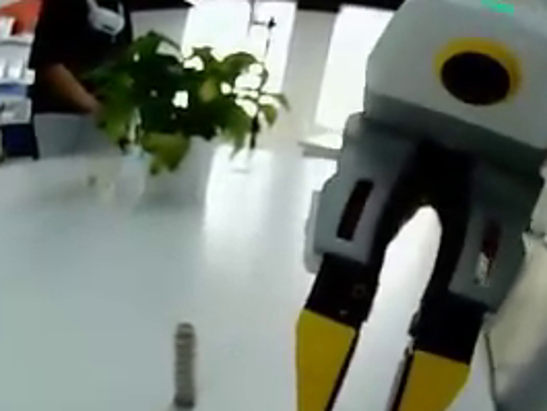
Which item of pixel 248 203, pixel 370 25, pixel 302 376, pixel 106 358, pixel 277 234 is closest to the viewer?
pixel 302 376

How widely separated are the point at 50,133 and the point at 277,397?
1.297 meters

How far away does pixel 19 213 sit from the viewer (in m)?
0.675

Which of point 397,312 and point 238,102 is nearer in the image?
point 397,312

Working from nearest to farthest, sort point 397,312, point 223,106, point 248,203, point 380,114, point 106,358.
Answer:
point 380,114, point 106,358, point 397,312, point 223,106, point 248,203

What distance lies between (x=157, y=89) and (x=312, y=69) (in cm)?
447.3

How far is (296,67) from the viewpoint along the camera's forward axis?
505.3 centimetres

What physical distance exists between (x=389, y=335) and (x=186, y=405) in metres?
0.213

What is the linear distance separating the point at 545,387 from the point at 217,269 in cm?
37.8

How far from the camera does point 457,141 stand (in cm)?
15.8

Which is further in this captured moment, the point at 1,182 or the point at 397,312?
the point at 1,182

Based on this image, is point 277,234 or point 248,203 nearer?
point 277,234

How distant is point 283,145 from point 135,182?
4.269 meters

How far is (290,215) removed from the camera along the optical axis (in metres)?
0.833

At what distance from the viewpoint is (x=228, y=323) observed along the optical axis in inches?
15.36

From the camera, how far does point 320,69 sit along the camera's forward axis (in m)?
4.970

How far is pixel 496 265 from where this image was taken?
0.469ft

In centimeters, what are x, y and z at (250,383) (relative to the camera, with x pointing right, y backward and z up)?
(-2.0, -30.0, -12.7)

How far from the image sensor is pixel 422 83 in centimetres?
13.8

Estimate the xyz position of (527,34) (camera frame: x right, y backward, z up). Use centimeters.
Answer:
(7.3, -11.0, 5.6)

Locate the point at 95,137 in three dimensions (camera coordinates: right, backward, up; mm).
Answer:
(-582, -1340, 237)

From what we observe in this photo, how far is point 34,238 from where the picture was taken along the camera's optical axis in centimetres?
56.2

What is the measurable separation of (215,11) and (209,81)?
5.080m
